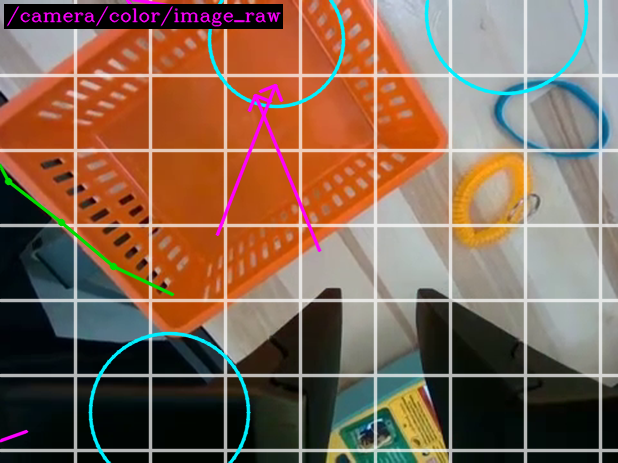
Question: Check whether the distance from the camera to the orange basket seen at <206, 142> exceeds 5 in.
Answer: Yes.

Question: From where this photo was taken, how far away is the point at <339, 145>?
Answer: Along the camera's viewing axis, the point at <339, 145> is 9.1 in out.

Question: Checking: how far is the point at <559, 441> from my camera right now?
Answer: The camera sees the point at <559, 441> at a depth of 1.8 in.

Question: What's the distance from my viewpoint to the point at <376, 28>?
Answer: Relative to the camera, the point at <376, 28> sits at a depth of 6.4 in.

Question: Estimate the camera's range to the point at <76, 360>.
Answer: The range from the camera to the point at <76, 360> is 10.2 in.

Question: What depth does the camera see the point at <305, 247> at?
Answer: The depth of the point at <305, 247> is 7.3 in.

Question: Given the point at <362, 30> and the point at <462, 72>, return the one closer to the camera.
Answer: Of the point at <362, 30> and the point at <462, 72>, nearest the camera position is the point at <362, 30>.

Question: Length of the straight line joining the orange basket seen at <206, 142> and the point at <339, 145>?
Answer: The actual distance between the orange basket seen at <206, 142> and the point at <339, 145> is close to 2.8 in.

